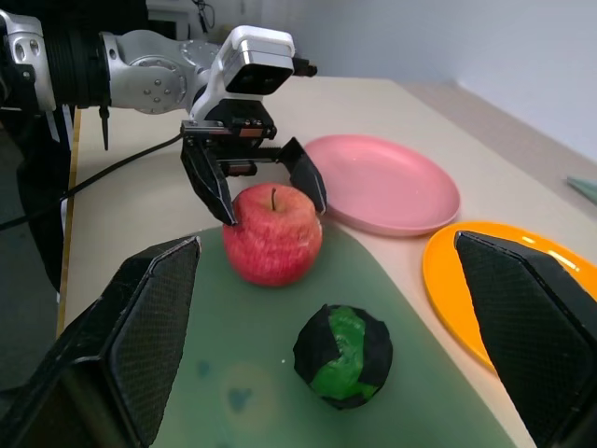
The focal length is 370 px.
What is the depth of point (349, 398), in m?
0.203
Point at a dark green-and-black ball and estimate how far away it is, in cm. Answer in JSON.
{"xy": [342, 347], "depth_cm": 20.9}
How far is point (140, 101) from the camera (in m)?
0.305
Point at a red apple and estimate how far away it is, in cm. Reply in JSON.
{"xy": [272, 246], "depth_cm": 25.6}
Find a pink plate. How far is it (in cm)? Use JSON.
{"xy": [386, 190], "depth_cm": 45.2}
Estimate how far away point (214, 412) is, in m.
0.228
